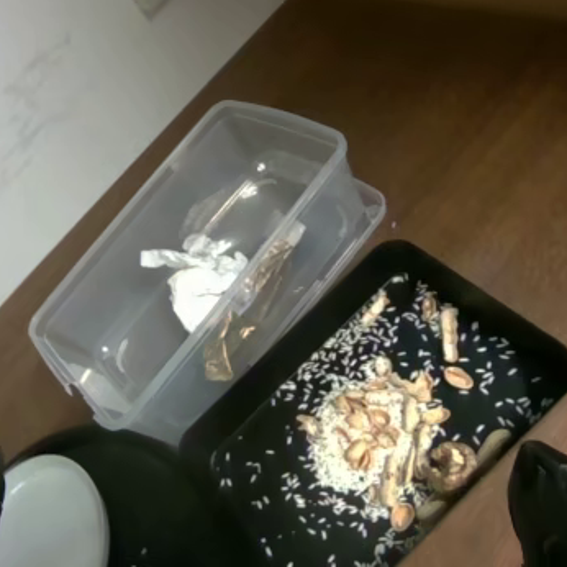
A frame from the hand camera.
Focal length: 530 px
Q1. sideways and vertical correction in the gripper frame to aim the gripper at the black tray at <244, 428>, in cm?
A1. 0.9 centimeters left, 25.3 centimeters down.

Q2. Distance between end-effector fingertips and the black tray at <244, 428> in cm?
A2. 39.3 centimeters.

